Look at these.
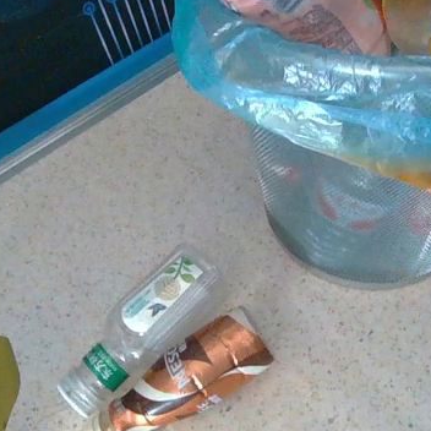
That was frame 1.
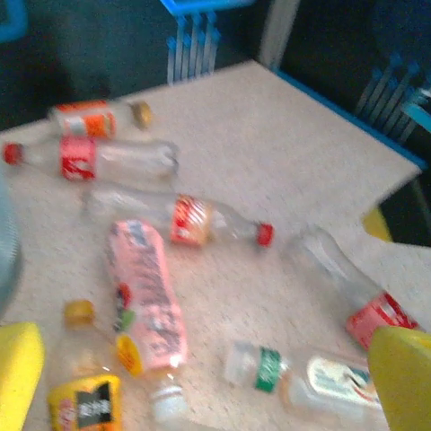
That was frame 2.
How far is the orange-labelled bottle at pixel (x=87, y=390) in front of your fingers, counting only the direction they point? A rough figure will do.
about 0.12 meters
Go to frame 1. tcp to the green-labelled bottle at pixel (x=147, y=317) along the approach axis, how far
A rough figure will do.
about 0.24 meters
